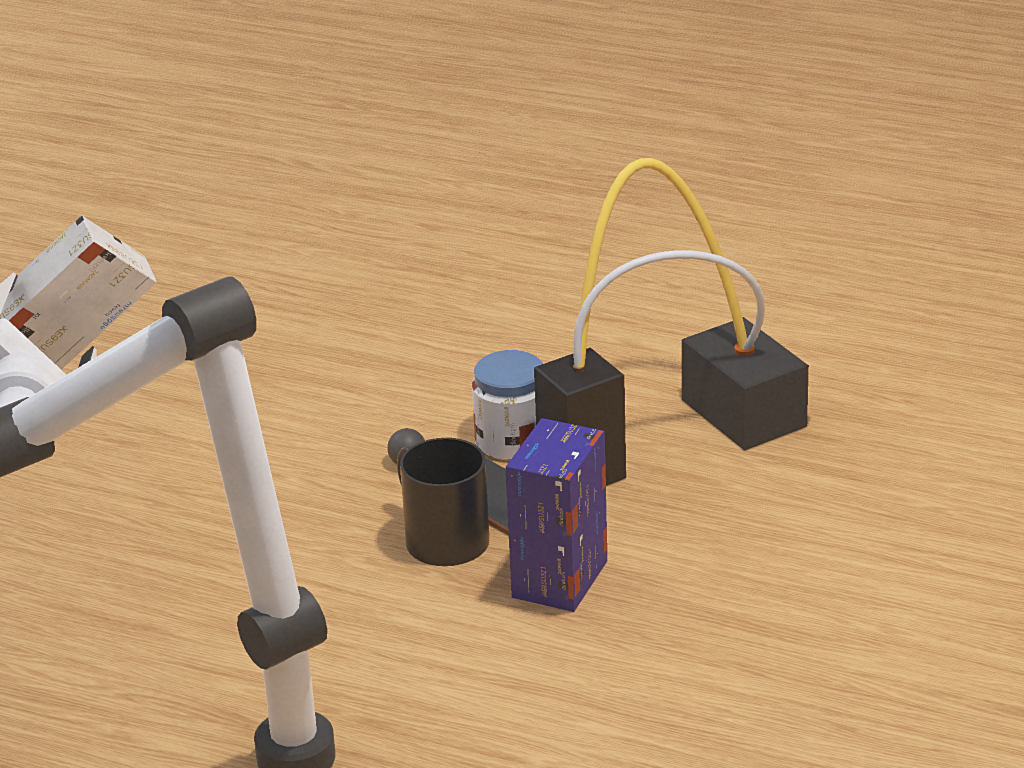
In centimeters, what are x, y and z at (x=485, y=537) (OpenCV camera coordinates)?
(-2.7, 15.9, 274.5)

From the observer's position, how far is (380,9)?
12.761ft

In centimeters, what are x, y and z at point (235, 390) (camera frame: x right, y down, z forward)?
(-23.9, 0.6, 229.4)

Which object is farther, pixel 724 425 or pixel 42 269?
pixel 724 425

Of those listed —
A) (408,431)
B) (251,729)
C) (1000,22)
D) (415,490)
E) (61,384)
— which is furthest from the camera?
(1000,22)

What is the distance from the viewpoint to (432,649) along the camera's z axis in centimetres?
261.7

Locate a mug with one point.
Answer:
(444, 501)

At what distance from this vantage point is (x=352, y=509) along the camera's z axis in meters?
2.823

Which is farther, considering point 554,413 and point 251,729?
point 554,413

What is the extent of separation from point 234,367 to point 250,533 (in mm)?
156

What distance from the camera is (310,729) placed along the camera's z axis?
96.41 inches

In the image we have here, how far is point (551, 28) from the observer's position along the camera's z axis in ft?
12.508

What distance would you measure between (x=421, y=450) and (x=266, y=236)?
2.203 ft

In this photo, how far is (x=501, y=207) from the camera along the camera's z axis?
3370 mm

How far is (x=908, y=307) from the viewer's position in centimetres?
312.7

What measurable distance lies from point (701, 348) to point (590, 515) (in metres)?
0.338

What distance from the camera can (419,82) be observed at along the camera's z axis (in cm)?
368.1

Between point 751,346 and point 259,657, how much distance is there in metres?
0.760
